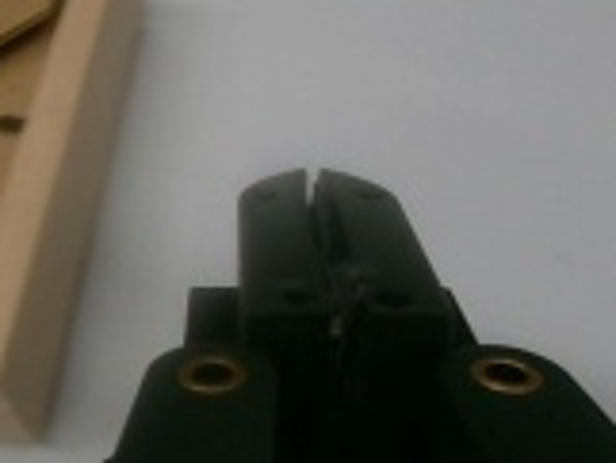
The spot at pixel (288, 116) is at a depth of 196 mm.
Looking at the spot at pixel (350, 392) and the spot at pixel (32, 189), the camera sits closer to the spot at pixel (350, 392).
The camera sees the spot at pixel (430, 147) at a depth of 190 mm.
